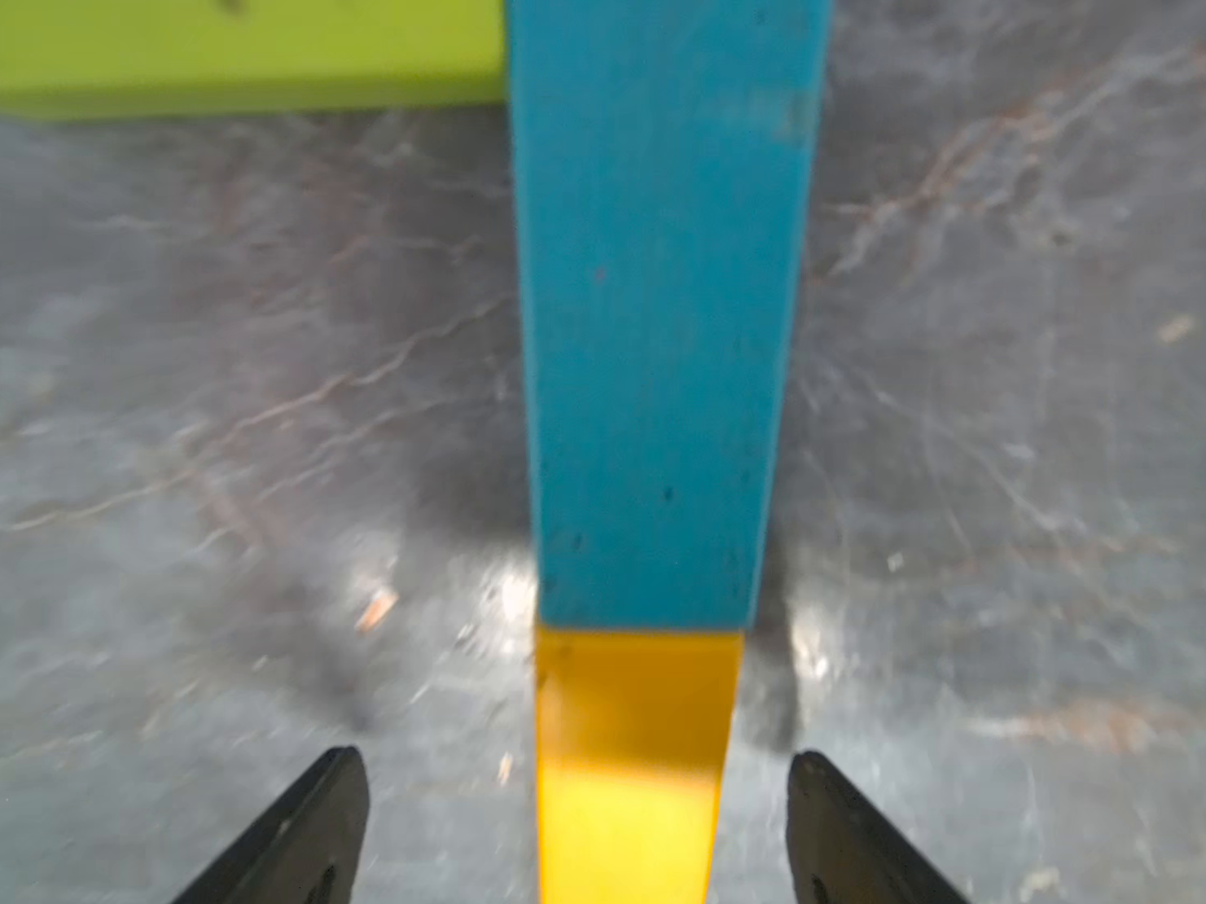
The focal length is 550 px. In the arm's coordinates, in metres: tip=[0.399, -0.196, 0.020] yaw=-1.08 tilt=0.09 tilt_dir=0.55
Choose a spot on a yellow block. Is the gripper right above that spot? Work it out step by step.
Yellow block: at (636, 697)
Where the gripper would land: (570, 782)
Offset right in the image ≈ 0.009 m
Offset up in the image ≈ 0.028 m
Image right, in the arm's axes = (cos(yaw), sin(yaw)) = (cos(-1.08), sin(-1.08)) = (0.471, -0.882)
Image up, in the arm's axes = (-sin(yaw), cos(yaw)) = (0.882, 0.471)
Move = offset right · image right + offset up · image up = 0.009 · (0.471, -0.882) + 0.028 · (0.882, 0.471) = (0.029, 0.005) m
New position = tip + move = (0.399, -0.196) + (0.029, 0.005) = (0.428, -0.191) m
Length of the move = √(0.029² + 0.005²) = 0.029 m
Lined up (within 0.02 m)? 0.029 ≥ 0.02, so no
